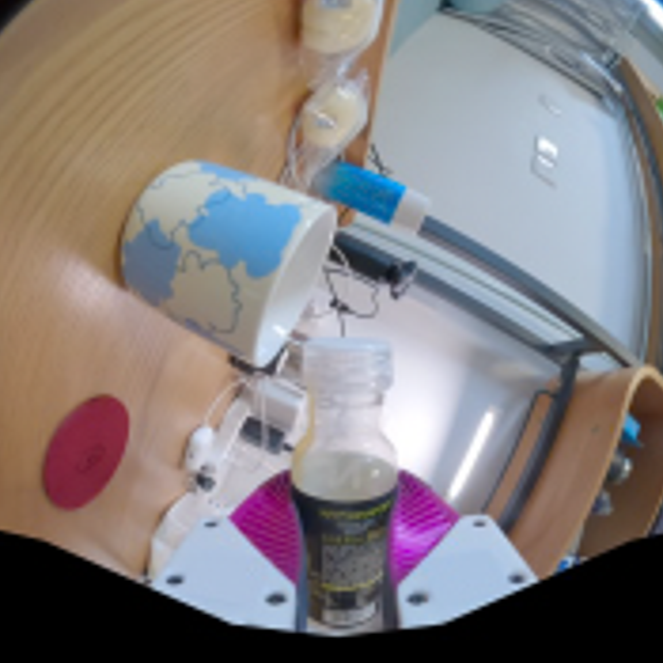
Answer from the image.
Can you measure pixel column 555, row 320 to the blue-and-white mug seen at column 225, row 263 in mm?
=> 700 millimetres.
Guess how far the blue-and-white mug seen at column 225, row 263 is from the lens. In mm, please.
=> 114 millimetres.
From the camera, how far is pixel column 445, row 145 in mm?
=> 671 millimetres.
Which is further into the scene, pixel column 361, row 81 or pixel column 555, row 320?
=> Pixel column 555, row 320.
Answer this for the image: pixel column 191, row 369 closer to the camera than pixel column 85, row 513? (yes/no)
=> No.
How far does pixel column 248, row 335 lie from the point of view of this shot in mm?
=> 123 millimetres.
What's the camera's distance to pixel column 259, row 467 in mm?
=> 560 millimetres.
